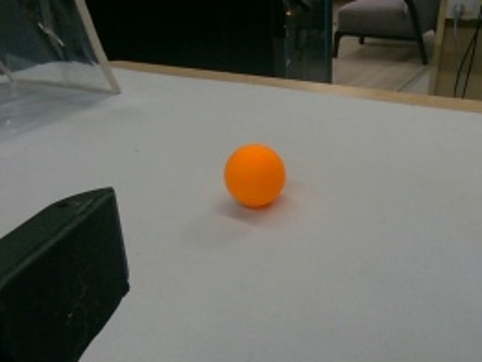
| the small smooth orange ball width (real) | 3.9 cm |
| camera range to the small smooth orange ball | 25.0 cm |
